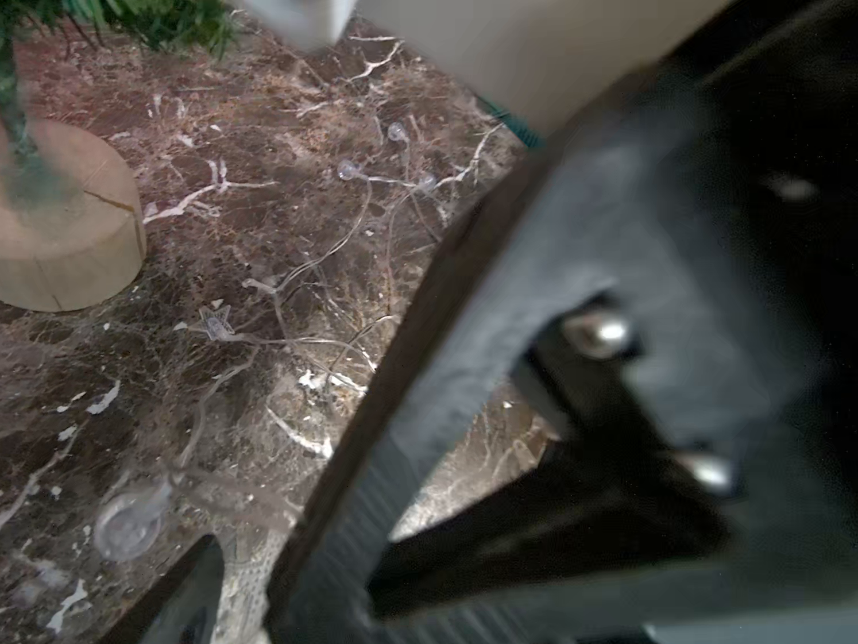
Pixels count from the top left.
The wooden disc near 50,257 sits 0.21 metres from the gripper's fingertips.
